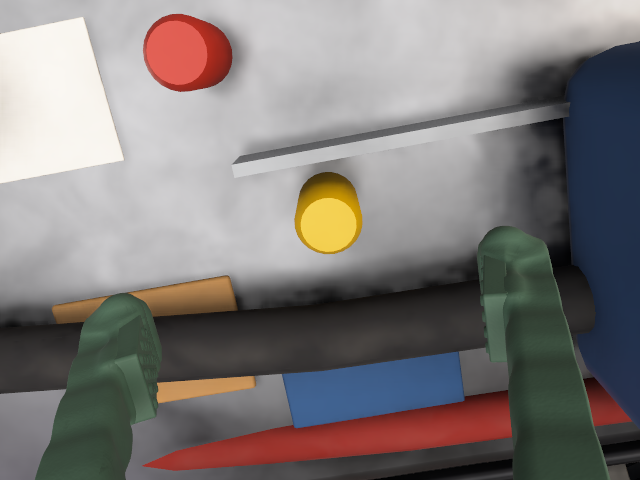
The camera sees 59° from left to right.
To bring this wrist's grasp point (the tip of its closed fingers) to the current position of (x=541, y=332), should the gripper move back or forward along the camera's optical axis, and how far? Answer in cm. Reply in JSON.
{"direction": "back", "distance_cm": 6.0}

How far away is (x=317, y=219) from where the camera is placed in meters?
0.324

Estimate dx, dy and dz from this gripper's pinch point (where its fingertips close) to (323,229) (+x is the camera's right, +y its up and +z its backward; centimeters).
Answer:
(0.3, 2.3, -15.3)

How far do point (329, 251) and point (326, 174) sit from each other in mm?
62

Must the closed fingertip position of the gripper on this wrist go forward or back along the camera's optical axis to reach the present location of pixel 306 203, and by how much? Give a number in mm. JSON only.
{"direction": "forward", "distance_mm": 152}

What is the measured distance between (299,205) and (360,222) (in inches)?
1.44

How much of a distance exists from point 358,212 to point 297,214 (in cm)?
3.5

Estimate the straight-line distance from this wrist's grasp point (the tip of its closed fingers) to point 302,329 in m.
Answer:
0.192

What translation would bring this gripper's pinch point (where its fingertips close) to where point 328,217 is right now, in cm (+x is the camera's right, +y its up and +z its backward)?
(0.6, 3.0, -15.1)

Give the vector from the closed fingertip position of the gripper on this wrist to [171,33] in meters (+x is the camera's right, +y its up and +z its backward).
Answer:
(-0.076, 0.124, -0.123)

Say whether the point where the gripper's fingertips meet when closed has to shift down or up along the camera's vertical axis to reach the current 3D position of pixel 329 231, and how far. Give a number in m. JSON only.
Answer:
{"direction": "up", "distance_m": 0.022}

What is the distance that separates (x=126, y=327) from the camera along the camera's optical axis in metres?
0.153

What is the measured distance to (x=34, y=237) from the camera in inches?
15.42

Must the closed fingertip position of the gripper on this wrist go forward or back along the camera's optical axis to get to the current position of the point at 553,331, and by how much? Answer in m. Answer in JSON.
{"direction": "back", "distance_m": 0.061}

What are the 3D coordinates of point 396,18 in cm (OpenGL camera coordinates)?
(4.7, 13.6, -34.9)

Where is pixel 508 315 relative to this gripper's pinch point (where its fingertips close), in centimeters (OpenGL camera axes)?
(4.4, 0.0, 4.5)

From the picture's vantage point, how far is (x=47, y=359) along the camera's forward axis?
0.363 metres

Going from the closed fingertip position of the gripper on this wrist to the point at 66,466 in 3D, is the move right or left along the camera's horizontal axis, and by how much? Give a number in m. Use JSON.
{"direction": "left", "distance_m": 0.043}

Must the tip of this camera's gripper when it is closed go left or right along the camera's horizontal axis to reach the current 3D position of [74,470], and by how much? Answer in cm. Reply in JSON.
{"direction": "left", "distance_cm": 4.1}

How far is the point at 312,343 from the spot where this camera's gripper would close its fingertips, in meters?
0.192
